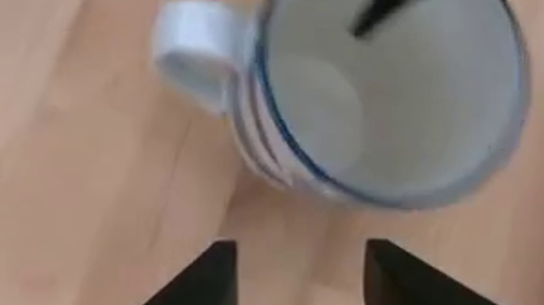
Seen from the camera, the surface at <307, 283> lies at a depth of 10.7 in.
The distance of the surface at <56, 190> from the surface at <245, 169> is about 3.2 in.
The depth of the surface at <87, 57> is 10.1 in.
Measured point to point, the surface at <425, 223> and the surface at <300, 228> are 2.5 in apart.
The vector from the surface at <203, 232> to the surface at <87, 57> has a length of 3.6 in.
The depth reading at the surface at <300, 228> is 10.8 in.
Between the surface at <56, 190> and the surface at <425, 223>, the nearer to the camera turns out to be the surface at <56, 190>.
